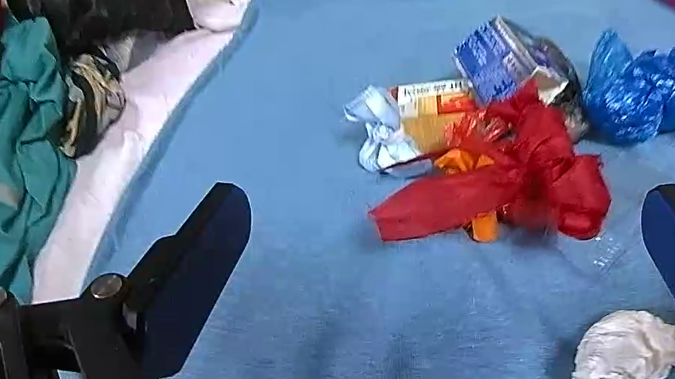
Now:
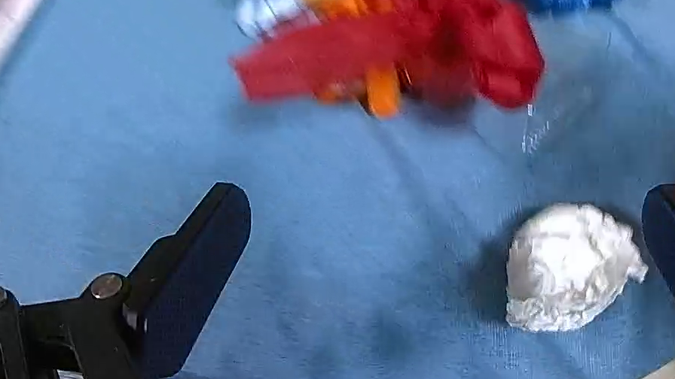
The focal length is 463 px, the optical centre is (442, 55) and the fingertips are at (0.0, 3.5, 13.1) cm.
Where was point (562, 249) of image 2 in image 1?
[620, 344]
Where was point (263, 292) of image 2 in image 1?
[383, 378]
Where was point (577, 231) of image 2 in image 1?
[633, 330]
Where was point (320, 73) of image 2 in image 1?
[439, 222]
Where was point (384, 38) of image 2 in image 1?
[485, 190]
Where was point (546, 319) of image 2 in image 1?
out of view
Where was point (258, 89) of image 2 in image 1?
[390, 234]
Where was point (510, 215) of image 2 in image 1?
[582, 318]
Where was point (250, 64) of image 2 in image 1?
[383, 215]
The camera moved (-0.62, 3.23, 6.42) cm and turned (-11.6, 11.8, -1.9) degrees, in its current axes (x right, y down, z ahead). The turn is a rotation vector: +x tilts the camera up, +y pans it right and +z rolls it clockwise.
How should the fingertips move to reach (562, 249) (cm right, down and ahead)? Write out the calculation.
Same point in image 1: (620, 344)
Lens distortion: too large to triangulate
Depth ≈ 18.2 cm
Right of the camera ≈ 5.2 cm
Down from the camera ≈ 8.4 cm
Offset = (right, down, depth) − fingertips = (5.2, 8.4, 18.2) − (0.0, 3.5, 13.1) = (5.2, 4.9, 5.1) cm
Between the fingers? no
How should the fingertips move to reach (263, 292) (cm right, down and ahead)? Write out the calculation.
Same point in image 1: (383, 378)
Lens distortion: too large to triangulate
Depth ≈ 18.4 cm
Right of the camera ≈ -8.4 cm
Down from the camera ≈ 11.1 cm
Offset = (right, down, depth) − fingertips = (-8.4, 11.1, 18.4) − (0.0, 3.5, 13.1) = (-8.4, 7.6, 5.3) cm
Between the fingers? no
